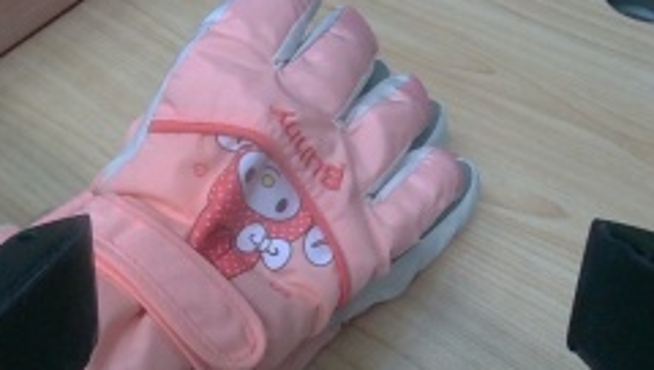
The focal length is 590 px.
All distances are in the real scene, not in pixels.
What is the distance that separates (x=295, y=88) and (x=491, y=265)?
11.4 centimetres

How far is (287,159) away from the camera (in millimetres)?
190

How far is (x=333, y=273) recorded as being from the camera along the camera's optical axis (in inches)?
7.36

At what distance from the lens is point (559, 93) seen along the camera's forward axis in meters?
0.310

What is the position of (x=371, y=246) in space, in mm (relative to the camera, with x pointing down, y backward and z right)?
(20, -196, 14)

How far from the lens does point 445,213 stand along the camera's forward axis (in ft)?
0.787

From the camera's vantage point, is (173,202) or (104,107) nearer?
(173,202)

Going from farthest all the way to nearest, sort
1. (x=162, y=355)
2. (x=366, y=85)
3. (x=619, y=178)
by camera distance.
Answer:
(x=619, y=178)
(x=366, y=85)
(x=162, y=355)

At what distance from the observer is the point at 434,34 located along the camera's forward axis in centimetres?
34.0

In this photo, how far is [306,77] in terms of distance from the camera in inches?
8.16

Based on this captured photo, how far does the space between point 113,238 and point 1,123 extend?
0.654 ft

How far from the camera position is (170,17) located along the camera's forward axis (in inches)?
14.10

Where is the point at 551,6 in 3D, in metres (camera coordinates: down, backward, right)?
(-0.099, -0.350, 0.125)

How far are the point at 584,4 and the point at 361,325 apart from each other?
234 mm

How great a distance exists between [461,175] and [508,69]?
0.377 feet

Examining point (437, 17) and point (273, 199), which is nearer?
point (273, 199)

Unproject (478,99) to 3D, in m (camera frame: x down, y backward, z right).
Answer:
(-0.043, -0.309, 0.075)

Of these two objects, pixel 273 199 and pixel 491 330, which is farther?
pixel 491 330

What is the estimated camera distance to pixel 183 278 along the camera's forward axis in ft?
0.514

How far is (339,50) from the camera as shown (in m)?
0.222

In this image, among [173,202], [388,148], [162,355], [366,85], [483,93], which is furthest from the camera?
[483,93]

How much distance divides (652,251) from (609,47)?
0.916 feet

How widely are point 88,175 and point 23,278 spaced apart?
232 mm
